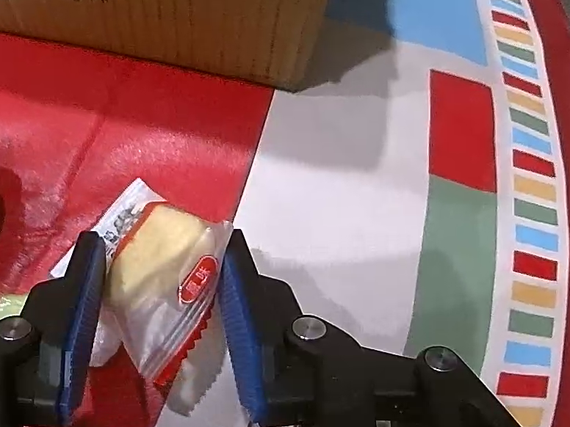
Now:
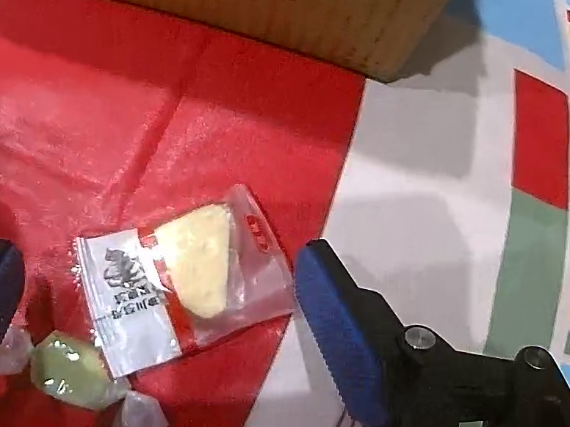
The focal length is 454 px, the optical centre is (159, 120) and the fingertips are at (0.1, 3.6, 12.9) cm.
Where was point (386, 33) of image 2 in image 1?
[276, 46]
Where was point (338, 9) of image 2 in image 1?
[229, 29]
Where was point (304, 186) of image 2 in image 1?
[218, 188]
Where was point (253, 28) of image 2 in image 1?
[166, 55]
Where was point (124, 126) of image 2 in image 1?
[62, 148]
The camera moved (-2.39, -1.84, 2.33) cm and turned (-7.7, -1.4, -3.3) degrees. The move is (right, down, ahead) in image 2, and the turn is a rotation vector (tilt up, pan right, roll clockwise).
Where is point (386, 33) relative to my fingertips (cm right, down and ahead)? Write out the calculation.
In image 1: (276, 46)
Lens distortion: too large to triangulate
Estimated depth ≈ 13.0 cm
Right of the camera ≈ 7.2 cm
Down from the camera ≈ -2.8 cm
From the fingertips = (right, down, depth) − fingertips = (7.2, -2.8, 13.0) − (0.1, 3.6, 12.9) = (7.1, -6.4, 0.1) cm
Would the fingertips close on that exact spot? no
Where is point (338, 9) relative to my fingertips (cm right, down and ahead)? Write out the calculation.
In image 1: (229, 29)
Lens distortion: too large to triangulate
Estimated depth ≈ 13.1 cm
Right of the camera ≈ 5.6 cm
Down from the camera ≈ -3.5 cm
From the fingertips = (right, down, depth) − fingertips = (5.6, -3.5, 13.1) − (0.1, 3.6, 12.9) = (5.5, -7.1, 0.2) cm
Would the fingertips close on that exact spot? no
